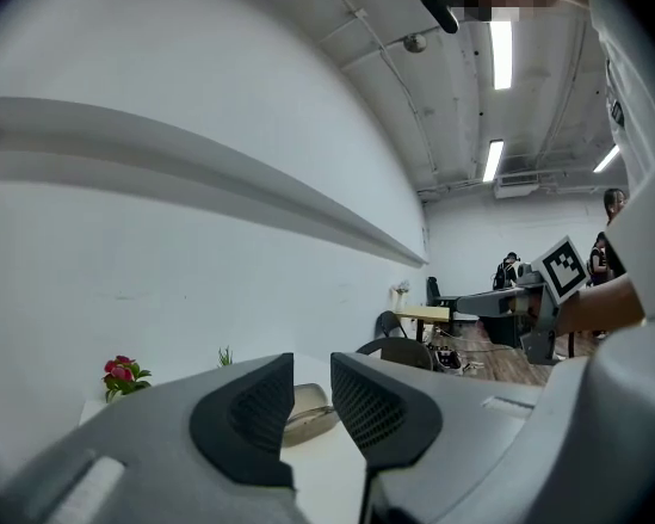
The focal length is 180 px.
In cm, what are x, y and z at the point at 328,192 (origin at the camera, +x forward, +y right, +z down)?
(83.6, 0.8, -33.4)

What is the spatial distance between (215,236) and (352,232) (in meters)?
0.99

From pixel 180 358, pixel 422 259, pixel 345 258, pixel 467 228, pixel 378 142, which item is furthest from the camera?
pixel 467 228

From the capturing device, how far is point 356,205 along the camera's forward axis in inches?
41.71

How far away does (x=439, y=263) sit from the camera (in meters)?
4.10

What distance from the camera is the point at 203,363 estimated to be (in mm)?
461

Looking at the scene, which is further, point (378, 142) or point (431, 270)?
point (431, 270)

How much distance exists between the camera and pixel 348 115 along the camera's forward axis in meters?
1.21

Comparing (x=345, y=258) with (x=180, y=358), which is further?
(x=345, y=258)

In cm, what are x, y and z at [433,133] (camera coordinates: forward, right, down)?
(236.1, 175.5, -208.3)

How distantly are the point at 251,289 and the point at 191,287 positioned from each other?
222mm

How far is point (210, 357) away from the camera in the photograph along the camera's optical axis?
485mm

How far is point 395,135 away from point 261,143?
2579 mm

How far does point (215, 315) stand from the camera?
1.718 ft

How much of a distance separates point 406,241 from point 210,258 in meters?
2.10

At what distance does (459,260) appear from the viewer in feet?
12.64

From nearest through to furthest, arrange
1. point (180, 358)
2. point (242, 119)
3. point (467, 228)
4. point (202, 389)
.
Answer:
point (202, 389), point (180, 358), point (242, 119), point (467, 228)

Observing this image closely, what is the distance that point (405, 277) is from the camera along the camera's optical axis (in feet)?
8.35

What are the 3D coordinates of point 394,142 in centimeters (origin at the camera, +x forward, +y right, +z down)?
(242.4, 105.2, -183.2)

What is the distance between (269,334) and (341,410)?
679mm

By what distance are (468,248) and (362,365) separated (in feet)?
16.39

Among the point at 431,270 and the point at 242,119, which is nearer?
the point at 242,119

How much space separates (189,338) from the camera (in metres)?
0.44
